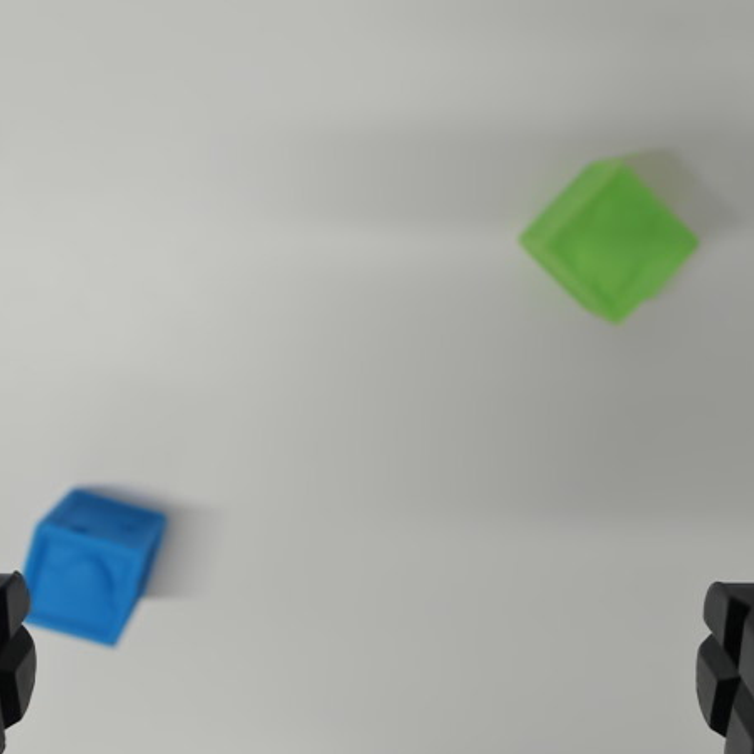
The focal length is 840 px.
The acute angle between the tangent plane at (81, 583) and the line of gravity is 88°.
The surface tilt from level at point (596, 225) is 5°.
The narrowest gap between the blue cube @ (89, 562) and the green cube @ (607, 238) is 0.239 meters.
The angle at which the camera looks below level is 78°.
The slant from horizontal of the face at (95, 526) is 89°.
